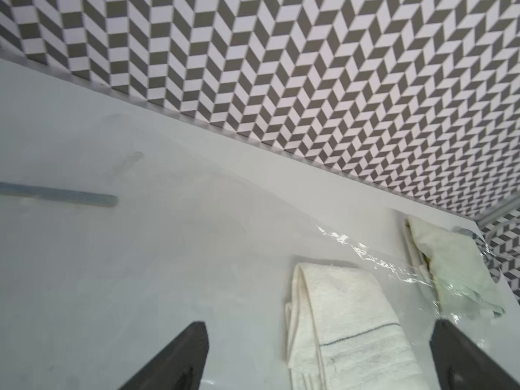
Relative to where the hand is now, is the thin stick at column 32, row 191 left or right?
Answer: Left
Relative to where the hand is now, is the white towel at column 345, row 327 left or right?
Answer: Right
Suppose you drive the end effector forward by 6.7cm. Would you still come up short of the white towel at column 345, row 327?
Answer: Yes
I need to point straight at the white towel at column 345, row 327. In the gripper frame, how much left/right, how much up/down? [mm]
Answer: 71mm to the right; 250mm down
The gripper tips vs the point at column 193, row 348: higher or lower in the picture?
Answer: Higher
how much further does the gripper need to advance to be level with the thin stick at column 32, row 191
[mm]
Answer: About 176mm
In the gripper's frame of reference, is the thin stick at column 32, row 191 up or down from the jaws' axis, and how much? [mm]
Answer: 48mm down
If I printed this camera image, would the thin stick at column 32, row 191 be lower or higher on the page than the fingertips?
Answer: Higher
